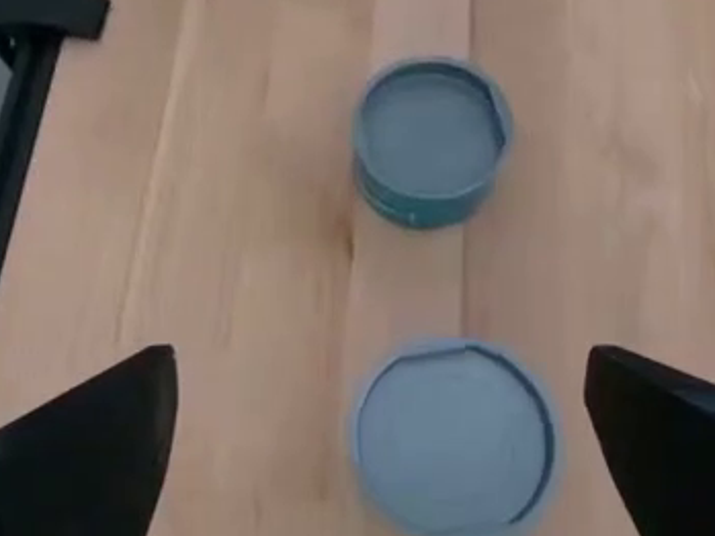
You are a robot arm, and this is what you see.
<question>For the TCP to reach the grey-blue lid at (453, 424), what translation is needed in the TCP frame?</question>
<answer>2.9 cm right, 6.7 cm down and 8.1 cm forward in the hand's frame.</answer>
